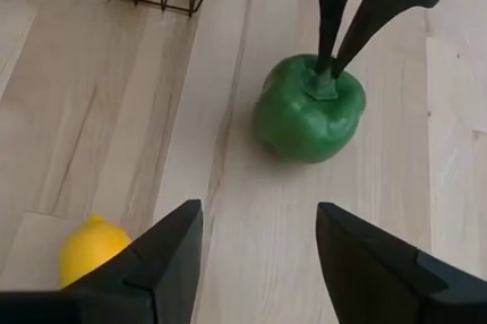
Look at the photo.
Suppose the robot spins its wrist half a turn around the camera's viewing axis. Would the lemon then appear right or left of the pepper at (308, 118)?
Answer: right
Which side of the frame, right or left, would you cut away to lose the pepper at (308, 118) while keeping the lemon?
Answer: right
